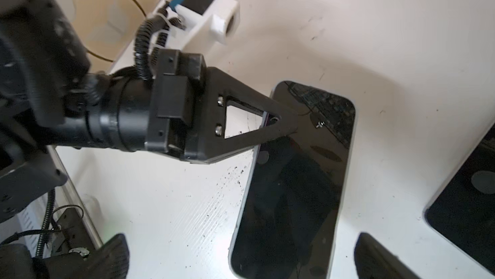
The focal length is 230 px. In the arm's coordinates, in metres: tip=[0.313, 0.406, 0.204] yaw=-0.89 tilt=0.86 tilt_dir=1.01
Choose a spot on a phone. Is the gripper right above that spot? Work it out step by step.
Phone: pixel (291, 191)
Where the gripper would land: (277, 227)
Error right in the image ≈ 0.012 m
Error up in the image ≈ 0.023 m
Image right, in the arm's axes = (cos(yaw), sin(yaw)) = (cos(-0.89), sin(-0.89)) = (0.629, -0.777)
Image up, in the arm's axes = (-sin(yaw), cos(yaw)) = (0.777, 0.629)
Move = error right × image right + error up × image up = 0.012 × (0.629, -0.777) + 0.023 × (0.777, 0.629) = (0.025, 0.005) m
Goal = tip + move = (0.313, 0.406) + (0.025, 0.005) = (0.338, 0.411) m
Distance to move = √(0.025² + 0.005²) = 0.025 m
Lined up (within 0.02 m)? 0.025 ≥ 0.02, so no
